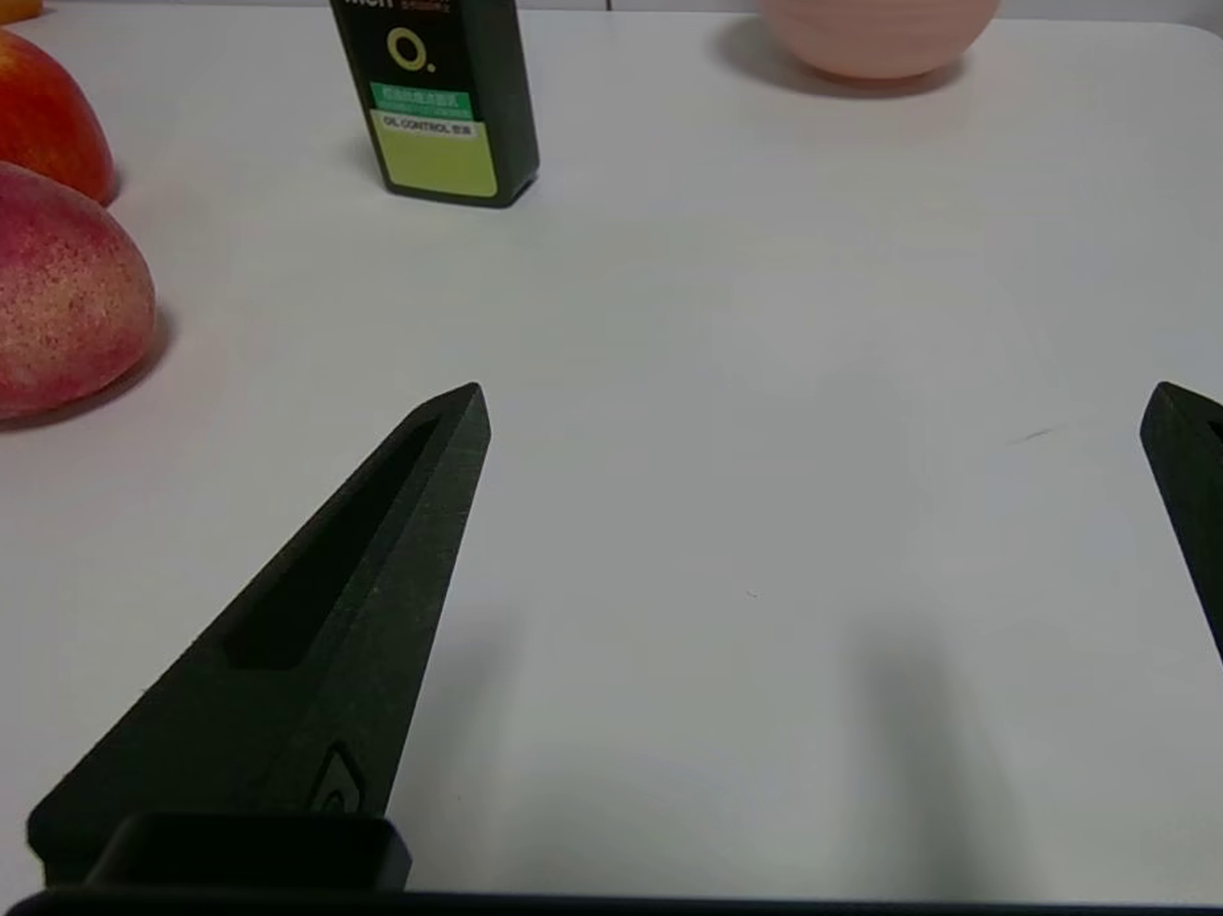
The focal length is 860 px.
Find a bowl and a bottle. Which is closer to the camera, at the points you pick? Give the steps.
Bowl: pixel (881, 19), depth ≈ 41.9 cm
Bottle: pixel (431, 84), depth ≈ 33.3 cm
Depths: 33.3 < 41.9
Closer: bottle
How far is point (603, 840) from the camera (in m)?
0.175
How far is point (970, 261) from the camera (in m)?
0.339
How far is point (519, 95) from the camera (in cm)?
35.0
